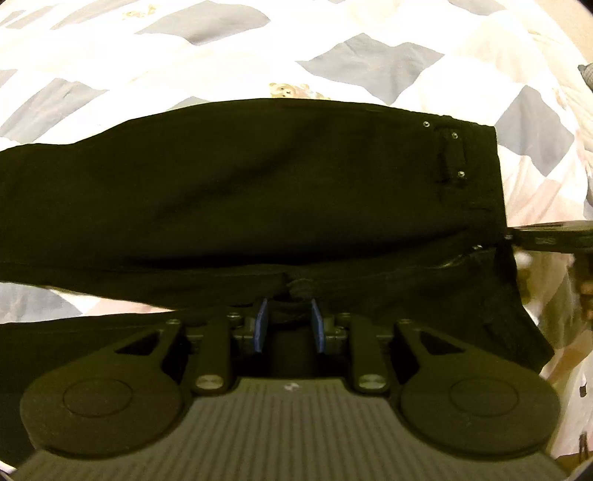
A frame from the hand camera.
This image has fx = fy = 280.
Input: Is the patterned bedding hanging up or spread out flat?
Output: Spread out flat
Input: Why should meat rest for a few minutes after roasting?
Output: Resting helps the meat keep its juices when it is cut.
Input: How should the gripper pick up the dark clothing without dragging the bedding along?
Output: Pinch only the garment's fabric, then lift gently
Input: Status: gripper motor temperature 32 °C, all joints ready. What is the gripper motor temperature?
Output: 32 °C
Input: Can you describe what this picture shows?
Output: A gripper is held over a pair of black pants lying on a bedspread with grey, white and pale pink shapes, and part of another dark tool is at the right edge.
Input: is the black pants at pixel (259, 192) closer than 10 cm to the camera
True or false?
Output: False.
